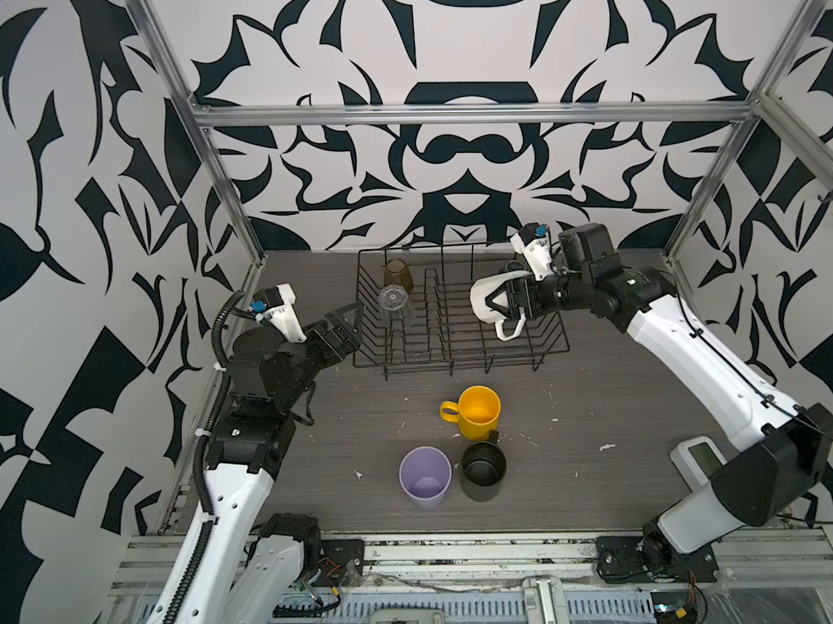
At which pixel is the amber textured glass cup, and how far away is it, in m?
(397, 273), 1.058 m
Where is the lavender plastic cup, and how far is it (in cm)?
(426, 472), 73.5 cm
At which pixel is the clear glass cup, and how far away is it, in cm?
(394, 300), 98.4 cm
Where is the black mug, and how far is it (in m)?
(483, 465), 0.854 m
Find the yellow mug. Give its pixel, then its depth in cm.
(477, 411), 91.8 cm
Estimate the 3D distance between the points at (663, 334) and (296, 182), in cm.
93.1
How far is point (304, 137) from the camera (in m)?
1.011
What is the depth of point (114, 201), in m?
0.750
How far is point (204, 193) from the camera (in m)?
1.049
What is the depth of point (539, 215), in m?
1.190
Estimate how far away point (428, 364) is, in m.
0.984
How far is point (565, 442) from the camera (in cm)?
89.0
